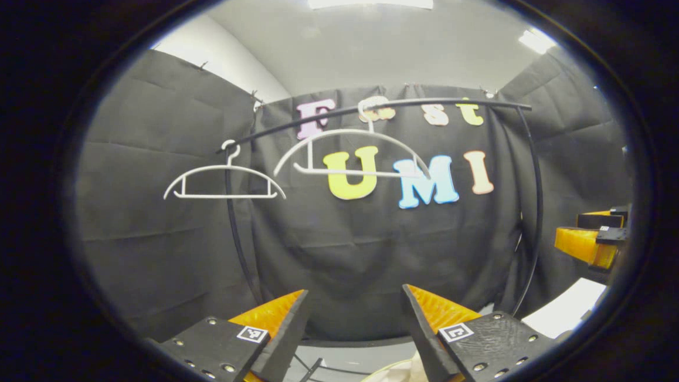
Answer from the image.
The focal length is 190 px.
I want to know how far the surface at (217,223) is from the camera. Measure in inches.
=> Depth: 31.6 in.
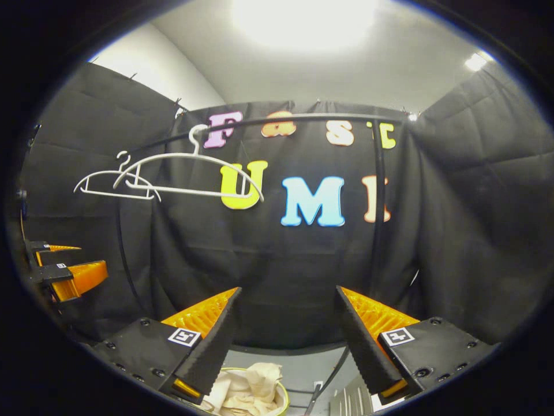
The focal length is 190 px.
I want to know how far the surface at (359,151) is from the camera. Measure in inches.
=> Depth: 37.7 in.
